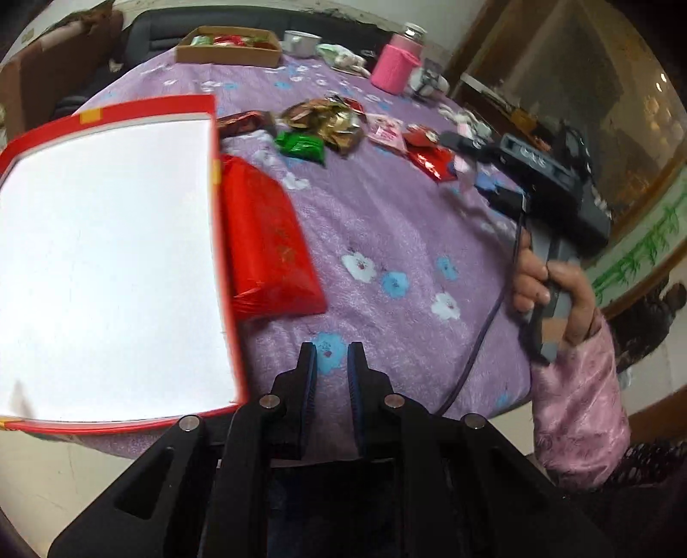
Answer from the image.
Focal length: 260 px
What's the range from the camera to point (484, 153)? (in mm) Return JSON.
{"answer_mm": 178}
What depth would a depth sensor at the camera report for point (259, 206)? (in mm) Return JSON.
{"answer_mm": 140}
Point (378, 328): how much farther than point (183, 420)? (in mm) Return JSON.
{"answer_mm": 89}
Compare the depth of point (498, 83) and point (534, 172). Which is farther? Return JSON.
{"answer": "point (498, 83)"}
Point (259, 206) to point (498, 83), how far? (in mm) Return JSON.
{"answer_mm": 1858}
How far does point (248, 413) sit from point (534, 172)? (in mm) Return JSON.
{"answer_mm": 226}
From the camera, how far is point (248, 413)? (in mm) Return JSON.
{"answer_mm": 70}
dist point (183, 420) to point (484, 153)? (in mm) Return JSON.
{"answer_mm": 258}
